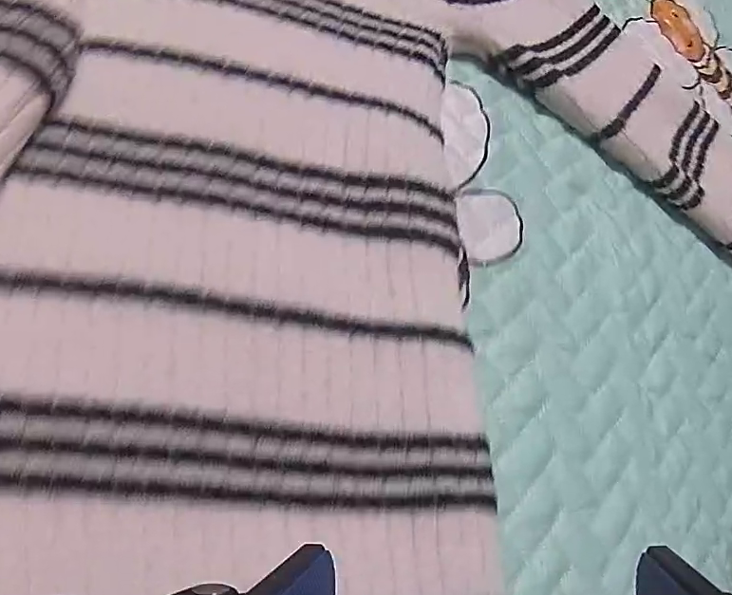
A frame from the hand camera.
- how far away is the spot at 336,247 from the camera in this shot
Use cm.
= 20.7
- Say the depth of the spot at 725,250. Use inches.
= 13.3
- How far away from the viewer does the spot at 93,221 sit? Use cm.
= 17.4
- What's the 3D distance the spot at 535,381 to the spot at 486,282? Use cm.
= 3.8
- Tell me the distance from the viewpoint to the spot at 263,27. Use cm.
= 22.9
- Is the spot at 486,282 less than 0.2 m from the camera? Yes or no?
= no
